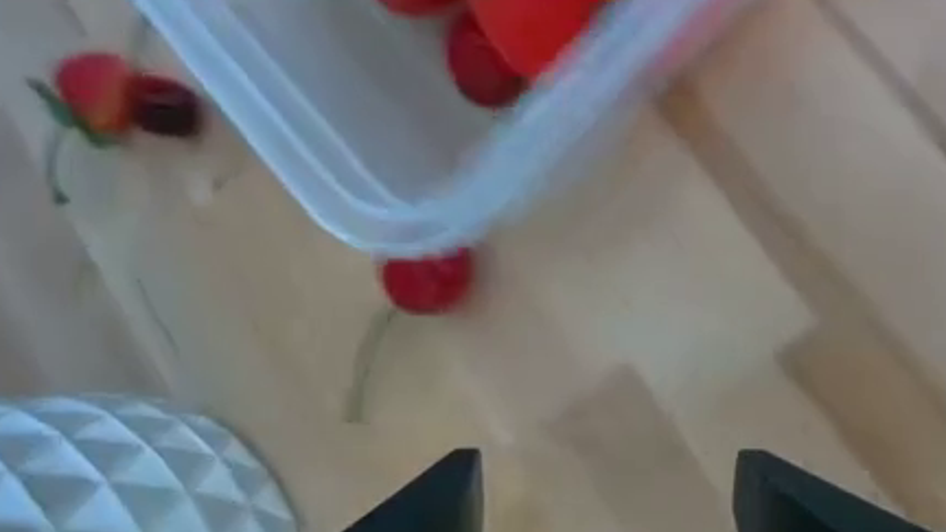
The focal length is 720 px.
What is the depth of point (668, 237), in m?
0.180
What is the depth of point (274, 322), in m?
0.221
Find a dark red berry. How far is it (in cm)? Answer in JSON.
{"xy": [165, 101], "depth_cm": 22.0}
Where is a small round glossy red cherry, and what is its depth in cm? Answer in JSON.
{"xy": [428, 281], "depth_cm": 18.3}
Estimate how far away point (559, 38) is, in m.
0.147
